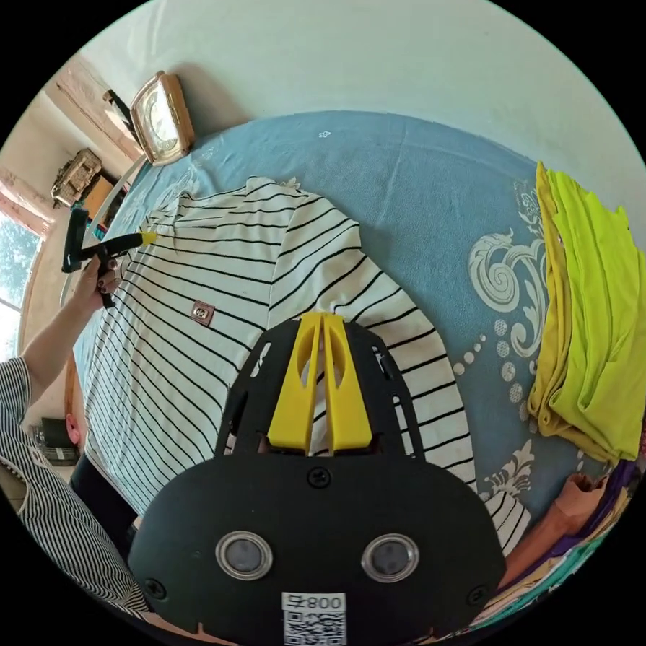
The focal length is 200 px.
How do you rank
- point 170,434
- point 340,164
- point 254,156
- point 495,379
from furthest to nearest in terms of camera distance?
point 254,156
point 340,164
point 170,434
point 495,379

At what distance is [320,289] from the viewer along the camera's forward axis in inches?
10.41

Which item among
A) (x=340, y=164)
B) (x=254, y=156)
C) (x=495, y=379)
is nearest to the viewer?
(x=495, y=379)

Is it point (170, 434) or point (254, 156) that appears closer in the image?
point (170, 434)

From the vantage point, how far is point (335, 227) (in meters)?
0.287

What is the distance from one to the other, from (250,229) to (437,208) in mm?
322

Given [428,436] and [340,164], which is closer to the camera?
[428,436]

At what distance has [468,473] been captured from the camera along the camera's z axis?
0.553 ft

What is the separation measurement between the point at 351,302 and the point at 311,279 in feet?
0.209

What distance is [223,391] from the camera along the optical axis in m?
0.270

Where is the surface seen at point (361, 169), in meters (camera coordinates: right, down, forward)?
(0.076, -0.292, 0.315)

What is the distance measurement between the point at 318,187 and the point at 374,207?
0.394ft

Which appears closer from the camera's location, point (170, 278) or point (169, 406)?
point (169, 406)

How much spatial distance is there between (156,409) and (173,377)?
92 millimetres

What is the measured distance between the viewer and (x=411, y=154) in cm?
29.8

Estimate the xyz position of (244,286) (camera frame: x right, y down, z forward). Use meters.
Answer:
(-0.127, -0.059, 0.307)

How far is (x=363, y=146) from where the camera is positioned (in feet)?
1.082

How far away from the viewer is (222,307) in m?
0.309

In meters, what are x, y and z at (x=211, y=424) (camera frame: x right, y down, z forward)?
(-0.173, 0.158, 0.260)

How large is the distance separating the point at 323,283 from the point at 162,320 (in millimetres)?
356

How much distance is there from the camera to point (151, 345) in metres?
0.339

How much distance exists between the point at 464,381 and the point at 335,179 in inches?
15.34

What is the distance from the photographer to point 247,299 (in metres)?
0.299
